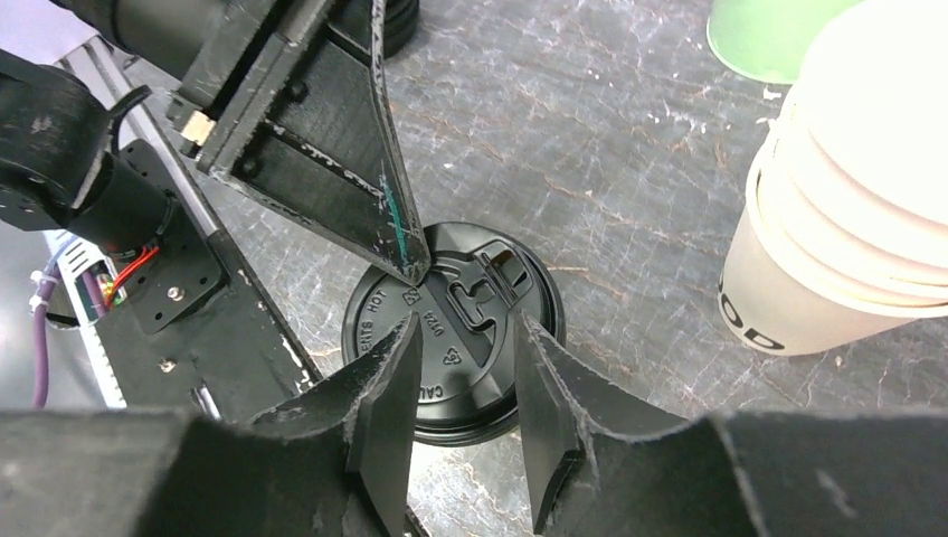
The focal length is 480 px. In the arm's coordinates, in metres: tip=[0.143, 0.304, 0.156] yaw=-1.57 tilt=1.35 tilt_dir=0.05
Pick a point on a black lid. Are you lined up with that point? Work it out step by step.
Black lid: pixel (489, 280)
Spot straight below the gripper: (485, 353)
Gap right in the image: about 0.003 m
Gap up in the image: about 0.028 m
Image right, in the arm's axes = (cos(yaw), sin(yaw)) = (cos(-1.57), sin(-1.57)) = (0.001, -1.000)
Image up, in the arm's axes = (-sin(yaw), cos(yaw)) = (1.000, 0.001)
Move = gap right * image right + gap up * image up = 0.003 * (0.001, -1.000) + 0.028 * (1.000, 0.001) = (0.028, -0.003) m
Target = tip + move = (0.143, 0.304) + (0.028, -0.003) = (0.171, 0.301) m
Length of the move = sqrt(0.028^2 + (-0.003)^2) = 0.028 m
Lined up (within 0.02 m)? 0.028 >= 0.02, so no
